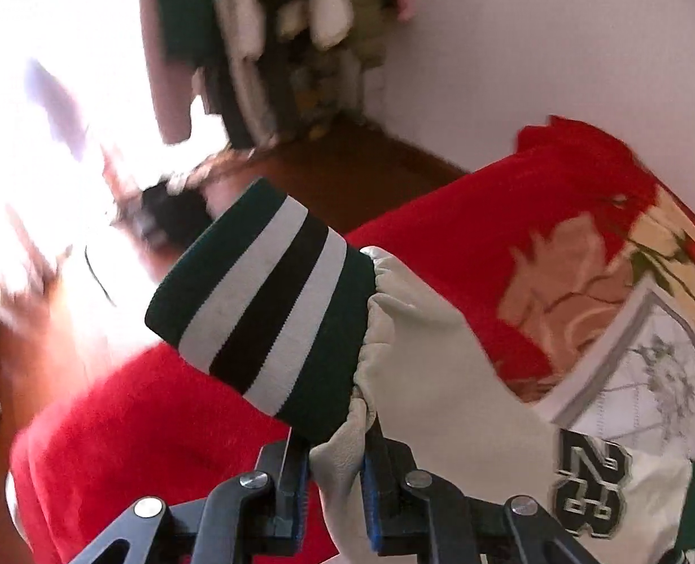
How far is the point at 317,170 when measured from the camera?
5.281ft

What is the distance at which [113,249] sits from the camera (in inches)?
52.24

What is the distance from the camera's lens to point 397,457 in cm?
8.2

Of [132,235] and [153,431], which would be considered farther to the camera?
[132,235]

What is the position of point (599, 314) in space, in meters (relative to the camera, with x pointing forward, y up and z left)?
(0.374, -0.032, -0.344)

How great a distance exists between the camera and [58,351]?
0.966 metres

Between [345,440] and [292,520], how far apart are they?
2.9 cm

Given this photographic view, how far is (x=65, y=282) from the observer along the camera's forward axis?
3.947 ft

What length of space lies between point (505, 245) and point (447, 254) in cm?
9.5

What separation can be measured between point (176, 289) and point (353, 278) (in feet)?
0.182

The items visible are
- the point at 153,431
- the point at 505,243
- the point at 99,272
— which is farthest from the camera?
the point at 99,272

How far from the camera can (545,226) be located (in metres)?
0.476

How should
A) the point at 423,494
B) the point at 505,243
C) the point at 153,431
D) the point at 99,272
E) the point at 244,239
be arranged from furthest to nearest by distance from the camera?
the point at 99,272
the point at 505,243
the point at 153,431
the point at 244,239
the point at 423,494

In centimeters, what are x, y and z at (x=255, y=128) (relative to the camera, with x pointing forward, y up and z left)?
(111.8, 56.1, 32.1)

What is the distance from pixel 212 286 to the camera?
0.273ft

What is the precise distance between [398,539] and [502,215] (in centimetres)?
50.8

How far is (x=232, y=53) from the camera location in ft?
2.956

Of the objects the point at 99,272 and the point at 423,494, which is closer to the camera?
the point at 423,494

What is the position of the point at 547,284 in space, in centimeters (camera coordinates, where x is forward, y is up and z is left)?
(40.1, 0.4, -26.5)

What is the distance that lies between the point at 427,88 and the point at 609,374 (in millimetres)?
1442

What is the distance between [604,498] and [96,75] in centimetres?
152.8

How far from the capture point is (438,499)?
6.3 cm

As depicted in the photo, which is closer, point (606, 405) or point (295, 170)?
point (606, 405)
